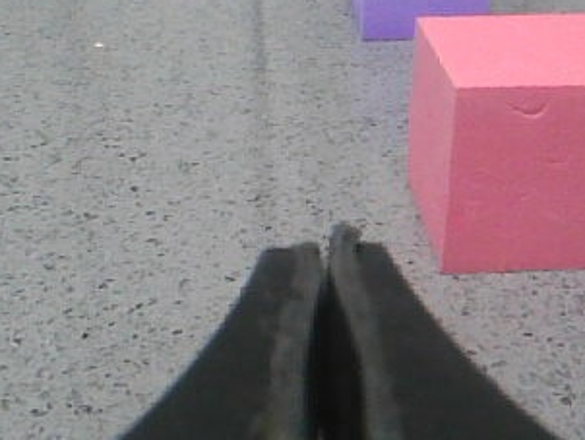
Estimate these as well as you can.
1. i need the depth for pixel [372, 82]
Tell me briefly.
The range from the camera to pixel [372, 82] is 16.2 inches.
2. how much further back is pixel [61, 231] compared to pixel [485, 334]
Use a full sentence.
Along the optical axis, pixel [61, 231] lies beyond pixel [485, 334] by 1.8 inches.
3. From where the camera is, is pixel [138, 59] the more distant one compared to pixel [221, 258]? True or false?
True
4. I want to know how far pixel [372, 82] is from pixel [61, 231]. Tell me briefly.
Pixel [372, 82] and pixel [61, 231] are 6.4 inches apart.
5. What is the depth value of pixel [270, 132]? Tell me briefly.
The depth of pixel [270, 132] is 14.5 inches.
6. distance from camera to pixel [343, 161]? Tell me briefly.
The distance from the camera to pixel [343, 161] is 13.6 inches.
7. What is the distance between pixel [485, 334] and pixel [221, 258], measured point to point? Use a full sentence.
In the real scene, pixel [485, 334] and pixel [221, 258] are separated by 3.2 inches, point to point.
8. Length of the straight line joining pixel [138, 59] and pixel [270, 132]? Use a full sentence.
A straight line from pixel [138, 59] to pixel [270, 132] would be 4.0 inches long.
